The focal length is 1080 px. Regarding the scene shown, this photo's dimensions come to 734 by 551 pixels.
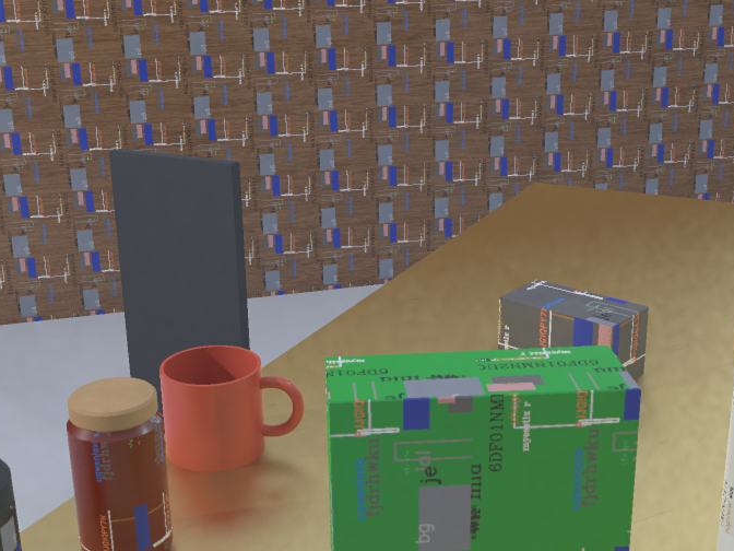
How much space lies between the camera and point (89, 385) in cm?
76.7

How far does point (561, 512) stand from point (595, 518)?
0.019 meters

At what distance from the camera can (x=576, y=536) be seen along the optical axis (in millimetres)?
587

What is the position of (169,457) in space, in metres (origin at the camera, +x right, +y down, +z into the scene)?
(-0.169, 0.156, 0.920)

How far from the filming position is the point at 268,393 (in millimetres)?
1045

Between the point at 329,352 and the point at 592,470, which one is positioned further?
the point at 329,352

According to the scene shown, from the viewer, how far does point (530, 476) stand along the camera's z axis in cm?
57.3

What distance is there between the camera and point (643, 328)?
1051 millimetres

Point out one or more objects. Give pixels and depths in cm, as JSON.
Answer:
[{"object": "jar", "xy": [119, 466], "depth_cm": 73.4}, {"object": "mug", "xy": [220, 411], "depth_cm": 88.4}, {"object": "box", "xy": [572, 321], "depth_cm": 103.0}]

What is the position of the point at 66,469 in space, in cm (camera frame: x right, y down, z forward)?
(-78.0, 50.2, 277.5)

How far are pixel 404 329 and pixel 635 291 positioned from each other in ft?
0.987

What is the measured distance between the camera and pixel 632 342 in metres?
1.039

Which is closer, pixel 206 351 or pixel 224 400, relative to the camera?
pixel 224 400

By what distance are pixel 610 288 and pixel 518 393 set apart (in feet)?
2.577

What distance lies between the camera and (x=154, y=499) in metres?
0.758

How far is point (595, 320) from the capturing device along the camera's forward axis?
3.331 feet

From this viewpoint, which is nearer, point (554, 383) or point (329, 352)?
point (554, 383)

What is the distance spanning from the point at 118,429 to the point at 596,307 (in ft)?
1.672
